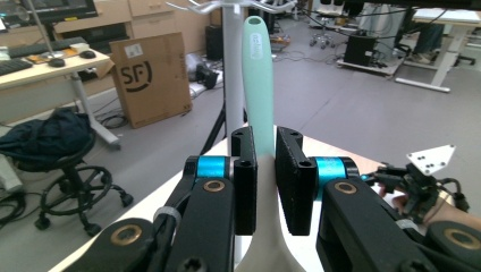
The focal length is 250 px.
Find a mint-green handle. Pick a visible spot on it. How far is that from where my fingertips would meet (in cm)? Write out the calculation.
Where the fingertips would meet: at (261, 152), depth ~ 11.4 cm
Mint-green handle: at (255, 43), depth ~ 13.9 cm
Forward = object depth - fingertip depth = 13.9 - 11.4 = 2.5 cm
Right of the fingertips ~ -0.1 cm
Down from the fingertips ~ -6.0 cm
Straight-line distance = sqrt(forward**2 + right**2 + down**2) = sqrt(2.5**2 + (-0.1)**2 + (-6.0)**2) = 6.5 cm
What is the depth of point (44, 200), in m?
1.207
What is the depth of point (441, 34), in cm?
343.5
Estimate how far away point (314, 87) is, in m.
2.741
